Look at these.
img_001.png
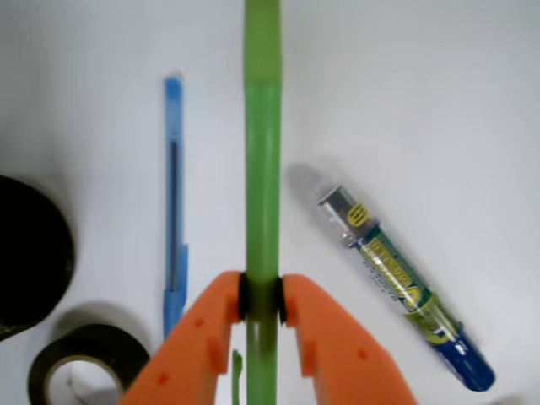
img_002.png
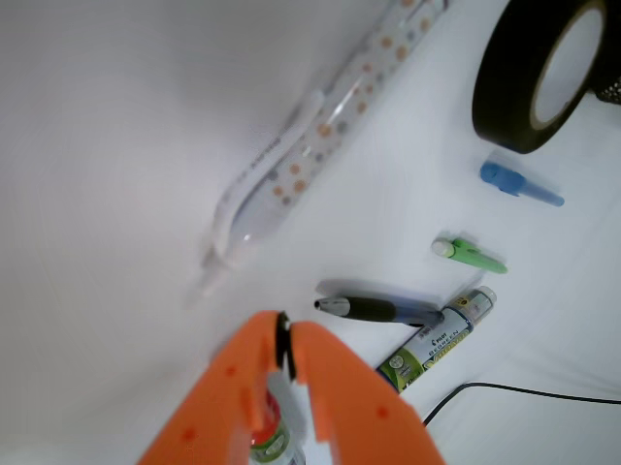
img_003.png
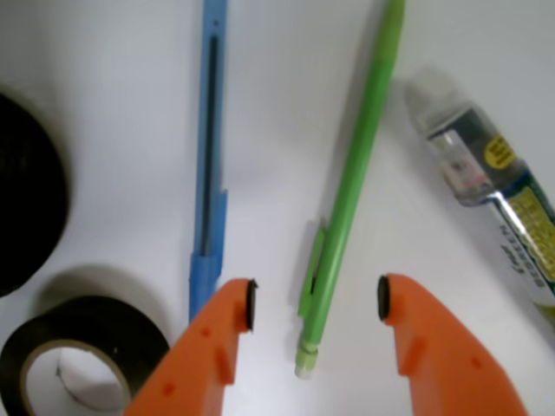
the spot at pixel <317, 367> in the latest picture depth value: 11.8 centimetres
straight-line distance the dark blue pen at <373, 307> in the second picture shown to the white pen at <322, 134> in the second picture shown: 8.8 centimetres
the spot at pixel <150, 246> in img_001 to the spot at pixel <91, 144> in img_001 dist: 6.4 centimetres
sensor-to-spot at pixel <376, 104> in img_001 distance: 15.1 centimetres
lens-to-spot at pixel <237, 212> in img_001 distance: 15.7 centimetres
